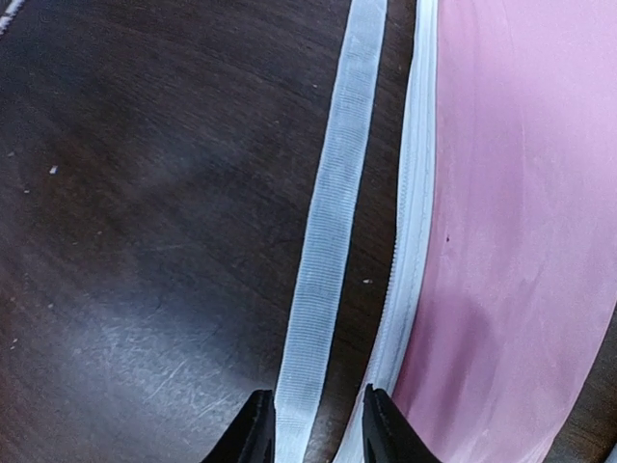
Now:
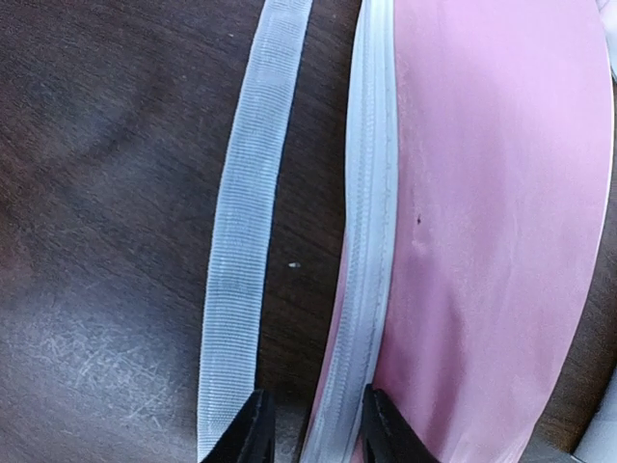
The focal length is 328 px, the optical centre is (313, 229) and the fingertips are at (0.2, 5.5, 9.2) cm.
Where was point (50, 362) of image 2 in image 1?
[149, 355]
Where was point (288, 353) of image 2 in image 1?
[358, 353]
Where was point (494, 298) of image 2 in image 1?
[516, 311]
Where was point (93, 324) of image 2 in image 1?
[195, 324]
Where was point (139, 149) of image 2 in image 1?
[240, 181]
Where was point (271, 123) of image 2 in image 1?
[350, 161]
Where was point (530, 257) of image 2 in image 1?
[555, 277]
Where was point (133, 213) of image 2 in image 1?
[235, 234]
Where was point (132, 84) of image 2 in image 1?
[231, 125]
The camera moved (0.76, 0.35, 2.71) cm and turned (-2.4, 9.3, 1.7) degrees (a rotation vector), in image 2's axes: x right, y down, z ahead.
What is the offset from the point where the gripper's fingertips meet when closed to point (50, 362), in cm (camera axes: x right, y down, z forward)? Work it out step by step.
Match in image 1: (149, 355)
Lens distortion: too large to triangulate
Estimated depth: about 8.7 cm
Right of the camera: about -9.8 cm
Down from the camera: about 4.9 cm
Offset = (right, down, depth) - fingertips = (-9.8, 4.9, 8.7) - (0.2, 5.5, 9.2) = (-10.0, -0.6, -0.5) cm
Between the fingers? no
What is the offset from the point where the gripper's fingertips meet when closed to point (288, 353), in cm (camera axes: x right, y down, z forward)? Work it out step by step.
Match in image 1: (358, 353)
Lens distortion: too large to triangulate
Estimated depth: about 10.9 cm
Right of the camera: about -0.9 cm
Down from the camera: about 4.3 cm
Offset = (right, down, depth) - fingertips = (-0.9, 4.3, 10.9) - (0.2, 5.5, 9.2) = (-1.1, -1.2, 1.7) cm
Between the fingers? no
